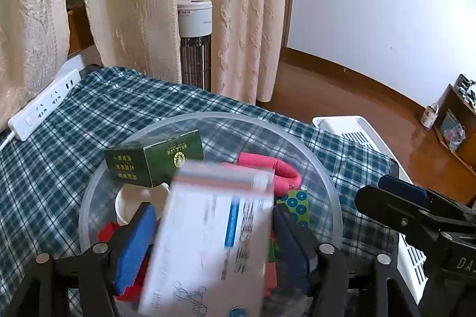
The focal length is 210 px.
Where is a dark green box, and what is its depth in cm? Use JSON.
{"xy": [156, 159], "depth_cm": 15.1}
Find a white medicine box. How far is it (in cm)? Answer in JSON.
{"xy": [211, 243], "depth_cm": 9.6}
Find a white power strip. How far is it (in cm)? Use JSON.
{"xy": [46, 102], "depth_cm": 30.0}
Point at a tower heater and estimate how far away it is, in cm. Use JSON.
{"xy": [194, 43], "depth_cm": 54.6}
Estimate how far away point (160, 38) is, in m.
0.451
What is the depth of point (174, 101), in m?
0.317
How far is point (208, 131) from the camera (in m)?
0.264
